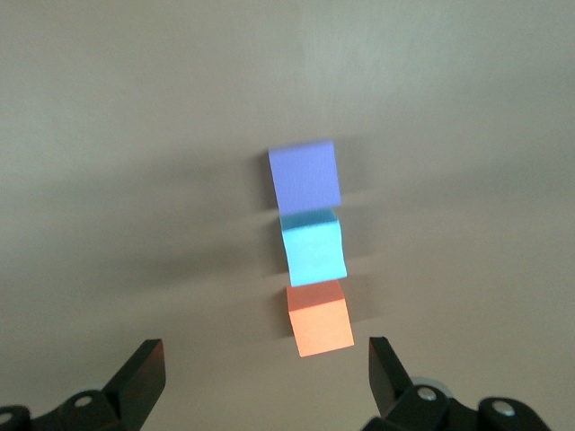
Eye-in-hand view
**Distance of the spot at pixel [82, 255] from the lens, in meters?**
around 0.401 meters

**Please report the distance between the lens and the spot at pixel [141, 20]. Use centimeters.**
around 33.3 centimeters

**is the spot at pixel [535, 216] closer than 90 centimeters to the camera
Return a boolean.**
true

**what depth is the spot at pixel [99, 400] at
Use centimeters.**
around 10.3 centimeters

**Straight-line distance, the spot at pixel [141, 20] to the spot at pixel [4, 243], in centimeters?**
around 29.2 centimeters

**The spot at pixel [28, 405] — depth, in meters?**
around 0.456 meters

